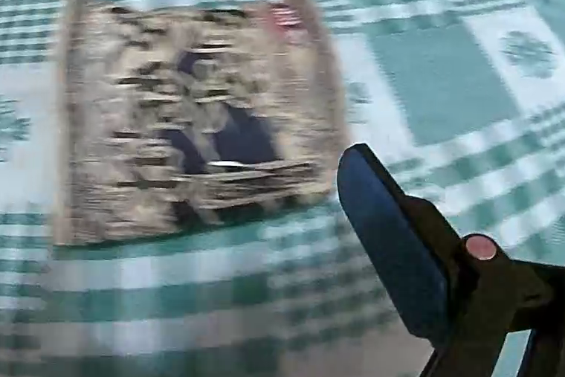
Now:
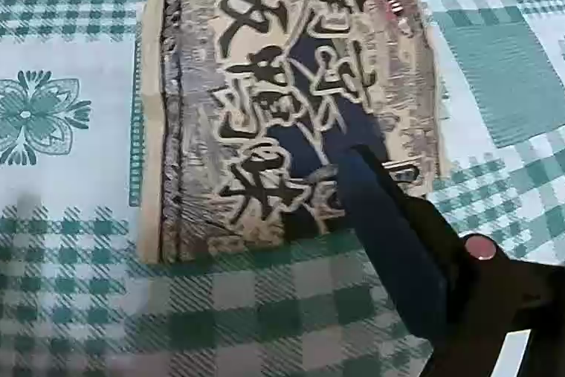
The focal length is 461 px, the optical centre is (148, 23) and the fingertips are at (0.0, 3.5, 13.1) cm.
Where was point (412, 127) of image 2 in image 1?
[306, 128]
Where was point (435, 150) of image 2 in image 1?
[336, 149]
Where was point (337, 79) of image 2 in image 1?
[223, 87]
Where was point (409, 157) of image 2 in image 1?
[303, 156]
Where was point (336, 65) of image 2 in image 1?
[221, 75]
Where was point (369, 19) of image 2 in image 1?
[258, 33]
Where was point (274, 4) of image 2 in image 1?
[159, 26]
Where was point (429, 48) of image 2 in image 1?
[329, 56]
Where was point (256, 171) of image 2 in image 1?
[144, 167]
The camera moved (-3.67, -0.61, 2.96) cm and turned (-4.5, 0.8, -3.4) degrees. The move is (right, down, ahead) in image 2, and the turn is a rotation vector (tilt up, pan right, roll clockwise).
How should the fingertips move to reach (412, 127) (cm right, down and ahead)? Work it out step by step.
In image 1: (306, 128)
Lens distortion: too large to triangulate
Estimated depth ~ 14.0 cm
Right of the camera ~ 9.4 cm
Down from the camera ~ 3.7 cm
From the fingertips = (right, down, depth) - fingertips = (9.4, 3.7, 14.0) - (0.0, 3.5, 13.1) = (9.4, 0.2, 0.9) cm
Is that point where the fingertips would close? no
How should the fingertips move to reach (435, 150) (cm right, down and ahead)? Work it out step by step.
In image 1: (336, 149)
Lens distortion: too large to triangulate
Estimated depth ~ 14.3 cm
Right of the camera ~ 10.8 cm
Down from the camera ~ 4.8 cm
From the fingertips = (right, down, depth) - fingertips = (10.8, 4.8, 14.3) - (0.0, 3.5, 13.1) = (10.8, 1.3, 1.2) cm
Is that point where the fingertips would close? no
